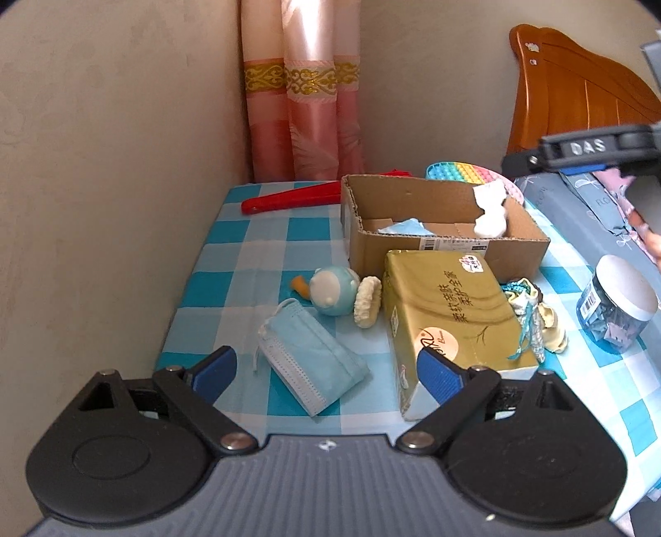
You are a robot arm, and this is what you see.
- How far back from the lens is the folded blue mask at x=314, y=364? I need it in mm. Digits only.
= 220
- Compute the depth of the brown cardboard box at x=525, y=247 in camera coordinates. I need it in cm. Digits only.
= 28.0
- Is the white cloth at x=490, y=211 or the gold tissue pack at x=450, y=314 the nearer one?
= gold tissue pack
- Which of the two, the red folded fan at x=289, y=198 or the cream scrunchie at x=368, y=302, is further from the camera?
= red folded fan
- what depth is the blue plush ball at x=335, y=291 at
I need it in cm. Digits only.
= 26.1
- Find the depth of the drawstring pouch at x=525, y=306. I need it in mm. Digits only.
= 210
